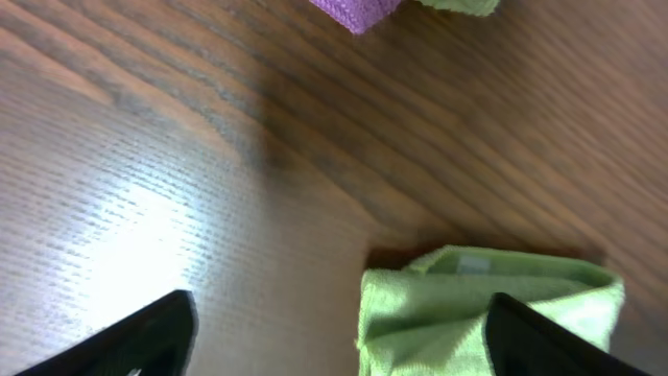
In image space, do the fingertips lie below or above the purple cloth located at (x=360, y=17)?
Below

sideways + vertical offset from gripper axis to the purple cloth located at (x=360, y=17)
Right by 0.4 in, up by 2.9 in

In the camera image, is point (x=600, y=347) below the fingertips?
Yes

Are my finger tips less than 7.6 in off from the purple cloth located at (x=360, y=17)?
Yes

